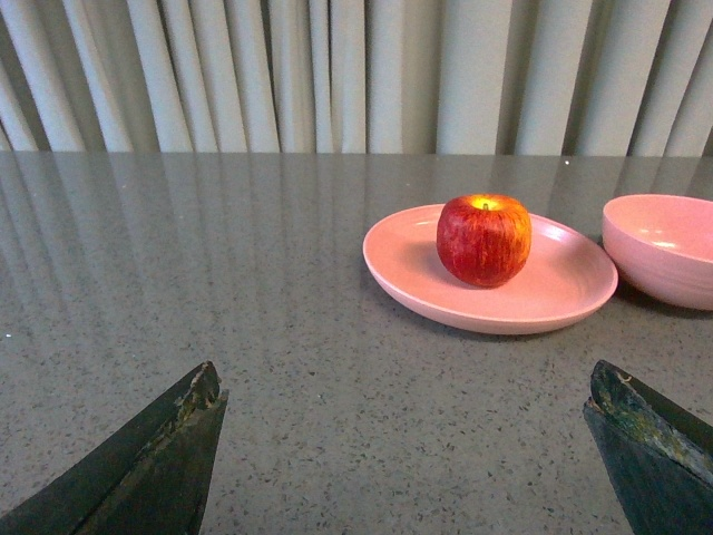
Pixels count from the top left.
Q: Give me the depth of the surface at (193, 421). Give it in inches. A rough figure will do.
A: 3 in
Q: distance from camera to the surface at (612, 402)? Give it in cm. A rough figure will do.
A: 9 cm
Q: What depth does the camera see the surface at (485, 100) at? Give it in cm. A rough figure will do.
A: 67 cm
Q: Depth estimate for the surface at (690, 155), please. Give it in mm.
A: 723 mm
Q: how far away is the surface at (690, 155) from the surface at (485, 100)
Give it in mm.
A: 363 mm
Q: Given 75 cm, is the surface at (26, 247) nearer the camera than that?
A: Yes
